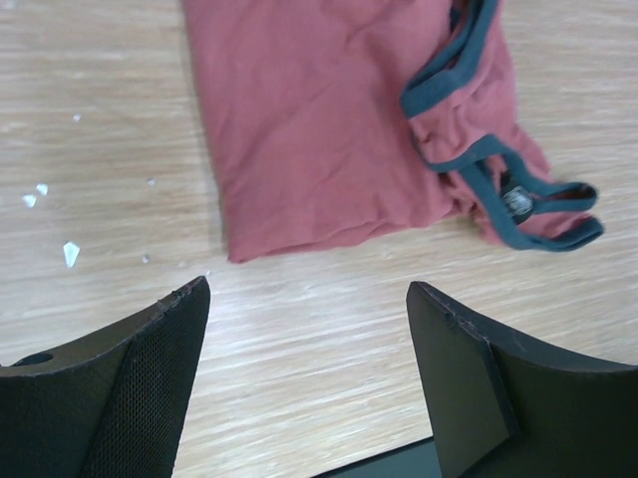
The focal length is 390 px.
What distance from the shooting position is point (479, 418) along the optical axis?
87 millimetres

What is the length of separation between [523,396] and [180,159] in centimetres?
26.2

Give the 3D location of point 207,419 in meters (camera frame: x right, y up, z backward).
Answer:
(-0.088, -0.140, -0.305)

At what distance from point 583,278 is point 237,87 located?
413 millimetres

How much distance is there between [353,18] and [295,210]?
149 millimetres

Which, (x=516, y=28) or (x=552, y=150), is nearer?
(x=516, y=28)

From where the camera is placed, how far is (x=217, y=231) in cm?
29.1

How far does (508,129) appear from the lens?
0.35m

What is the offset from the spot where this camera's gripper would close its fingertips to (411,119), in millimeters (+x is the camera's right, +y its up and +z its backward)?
(65, 100, -113)

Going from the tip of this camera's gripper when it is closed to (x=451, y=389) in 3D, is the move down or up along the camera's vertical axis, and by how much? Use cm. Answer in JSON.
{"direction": "down", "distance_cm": 2.2}

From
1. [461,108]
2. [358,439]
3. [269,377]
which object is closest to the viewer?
[461,108]

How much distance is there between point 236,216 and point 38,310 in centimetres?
14.5

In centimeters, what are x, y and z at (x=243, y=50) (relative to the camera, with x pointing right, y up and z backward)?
(-5.5, 13.8, -28.0)

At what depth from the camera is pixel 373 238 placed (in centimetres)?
33.5

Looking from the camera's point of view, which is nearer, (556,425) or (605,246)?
(556,425)

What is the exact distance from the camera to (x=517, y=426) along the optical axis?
0.07 m

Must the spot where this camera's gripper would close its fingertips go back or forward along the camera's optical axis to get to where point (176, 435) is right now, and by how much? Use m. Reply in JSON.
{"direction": "back", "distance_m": 0.036}

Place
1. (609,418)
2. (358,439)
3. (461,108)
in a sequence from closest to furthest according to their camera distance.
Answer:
(609,418) → (461,108) → (358,439)

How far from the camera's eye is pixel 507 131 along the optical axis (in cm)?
34.9

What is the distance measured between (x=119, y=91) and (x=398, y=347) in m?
0.30

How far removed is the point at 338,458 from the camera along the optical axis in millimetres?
350

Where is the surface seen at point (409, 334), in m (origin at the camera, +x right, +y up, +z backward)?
(0.082, -0.086, -0.361)

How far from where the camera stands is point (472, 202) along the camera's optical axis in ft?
1.05

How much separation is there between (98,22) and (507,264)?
15.63 inches

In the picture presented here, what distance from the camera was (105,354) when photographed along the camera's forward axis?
7.8cm

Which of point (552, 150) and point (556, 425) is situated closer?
point (556, 425)

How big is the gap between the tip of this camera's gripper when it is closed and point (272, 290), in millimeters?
167
